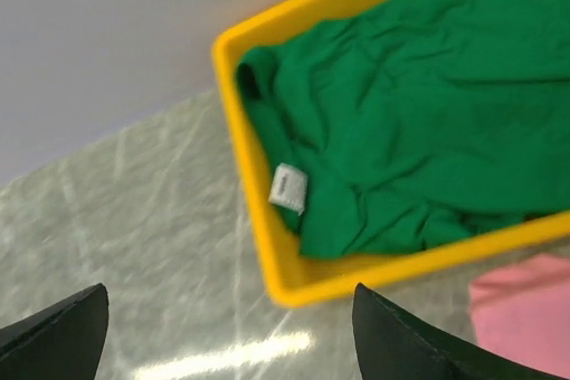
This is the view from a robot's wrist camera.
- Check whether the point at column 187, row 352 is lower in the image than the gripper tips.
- Yes.
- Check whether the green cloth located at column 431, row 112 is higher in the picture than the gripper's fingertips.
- Yes.
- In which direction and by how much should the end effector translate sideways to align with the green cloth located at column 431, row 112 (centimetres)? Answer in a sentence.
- The lateral move that lines the hand up with the green cloth located at column 431, row 112 is 15.0 cm right.
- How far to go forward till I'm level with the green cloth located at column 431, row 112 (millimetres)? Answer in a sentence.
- Only counting the approach direction, the green cloth located at column 431, row 112 is forward of the fingertip plane by 216 mm.
